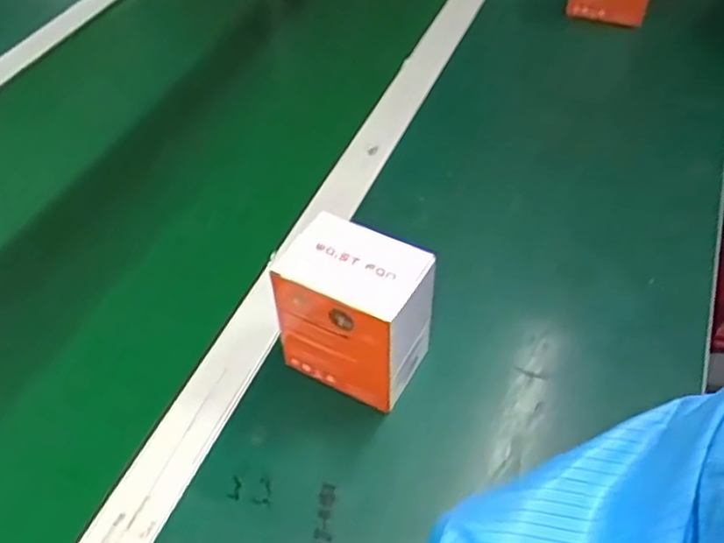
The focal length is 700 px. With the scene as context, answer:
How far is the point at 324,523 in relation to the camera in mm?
428

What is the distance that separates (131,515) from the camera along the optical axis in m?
0.436

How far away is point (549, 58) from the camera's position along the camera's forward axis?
2.768 feet

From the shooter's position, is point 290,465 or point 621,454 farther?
point 290,465

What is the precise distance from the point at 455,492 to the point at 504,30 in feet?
1.766

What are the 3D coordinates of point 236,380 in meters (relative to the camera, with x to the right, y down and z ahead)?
(-0.089, 0.078, 0.497)

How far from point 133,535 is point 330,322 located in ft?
0.576

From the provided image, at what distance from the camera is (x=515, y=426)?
469 mm

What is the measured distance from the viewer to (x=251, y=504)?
440 millimetres

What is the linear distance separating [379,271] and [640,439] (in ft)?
0.581

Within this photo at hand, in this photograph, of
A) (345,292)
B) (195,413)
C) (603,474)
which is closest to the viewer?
(603,474)

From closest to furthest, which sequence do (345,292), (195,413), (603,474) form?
1. (603,474)
2. (345,292)
3. (195,413)

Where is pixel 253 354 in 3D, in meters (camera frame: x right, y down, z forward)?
(-0.078, 0.060, 0.505)

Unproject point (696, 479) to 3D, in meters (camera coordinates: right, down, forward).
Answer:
(0.129, 0.080, 0.270)

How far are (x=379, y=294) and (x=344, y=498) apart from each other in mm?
132

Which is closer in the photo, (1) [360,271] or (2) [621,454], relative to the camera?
(2) [621,454]

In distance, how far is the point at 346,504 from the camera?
0.436 metres

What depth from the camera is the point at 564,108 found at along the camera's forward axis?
928mm

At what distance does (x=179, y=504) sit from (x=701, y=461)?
306 millimetres

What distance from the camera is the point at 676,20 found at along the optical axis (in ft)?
2.626

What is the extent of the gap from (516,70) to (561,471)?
66.2 cm

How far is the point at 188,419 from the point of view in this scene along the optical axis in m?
0.486

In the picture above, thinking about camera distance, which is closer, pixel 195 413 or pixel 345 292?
pixel 345 292
